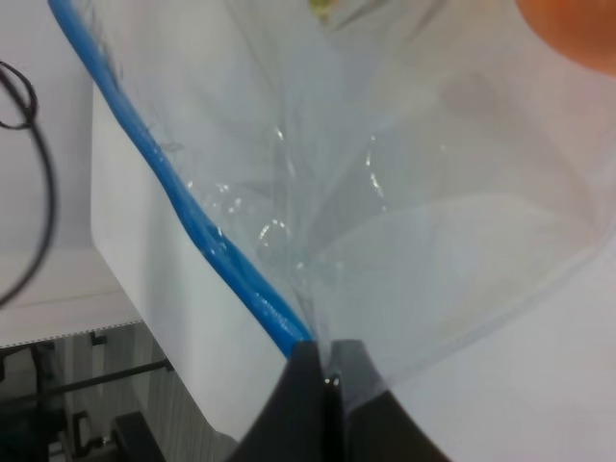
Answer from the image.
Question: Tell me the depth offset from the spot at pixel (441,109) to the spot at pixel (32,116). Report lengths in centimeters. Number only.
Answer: 37.0

